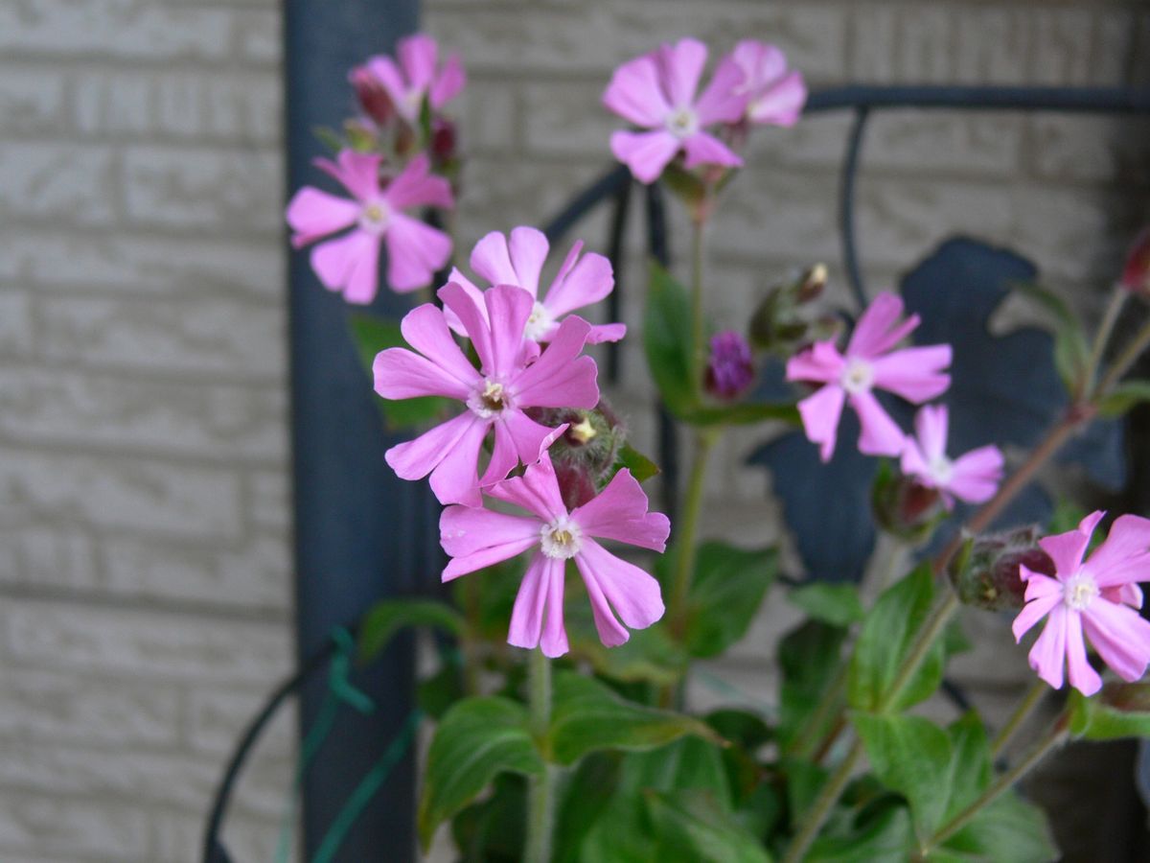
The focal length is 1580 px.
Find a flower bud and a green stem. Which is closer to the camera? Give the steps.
Flower bud: at (999, 569), depth: about 18.2 cm
Green stem: at (690, 533), depth: about 23.4 cm
Comparison: 18.2 < 23.4
Closer to the camera: flower bud
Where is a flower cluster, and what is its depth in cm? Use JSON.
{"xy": [516, 437], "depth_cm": 16.1}
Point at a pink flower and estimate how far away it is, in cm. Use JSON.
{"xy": [562, 547], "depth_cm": 16.7}
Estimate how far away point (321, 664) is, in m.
0.25
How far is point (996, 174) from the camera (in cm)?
32.9
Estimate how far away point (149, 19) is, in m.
0.35
